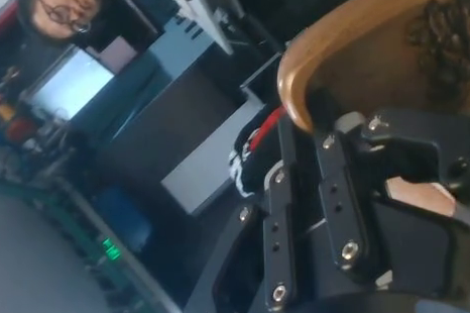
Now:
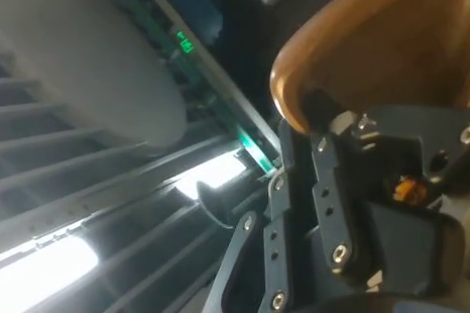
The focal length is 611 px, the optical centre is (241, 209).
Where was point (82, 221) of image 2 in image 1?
out of view
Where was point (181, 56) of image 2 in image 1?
[107, 262]
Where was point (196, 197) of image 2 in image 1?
out of view
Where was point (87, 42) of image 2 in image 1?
[11, 250]
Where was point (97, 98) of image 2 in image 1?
[18, 305]
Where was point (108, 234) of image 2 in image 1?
out of view
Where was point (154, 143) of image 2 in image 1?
out of view
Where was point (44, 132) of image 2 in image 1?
out of view
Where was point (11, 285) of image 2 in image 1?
out of view
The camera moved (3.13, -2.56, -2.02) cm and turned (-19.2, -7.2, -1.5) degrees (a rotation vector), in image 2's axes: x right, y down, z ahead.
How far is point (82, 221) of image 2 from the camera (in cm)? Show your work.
In image 1: out of view, so can't triangulate
Estimated depth ~ 262.3 cm
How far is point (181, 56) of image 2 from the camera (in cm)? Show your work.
In image 1: (107, 262)
Lens distortion: small
Without the rotation = (107, 262) rotated by (19.2, 7.2, 1.5) degrees = (185, 52)
Parallax in x = 185 - 181 = 4 px, too small to triangulate
Estimated depth ~ 406.8 cm
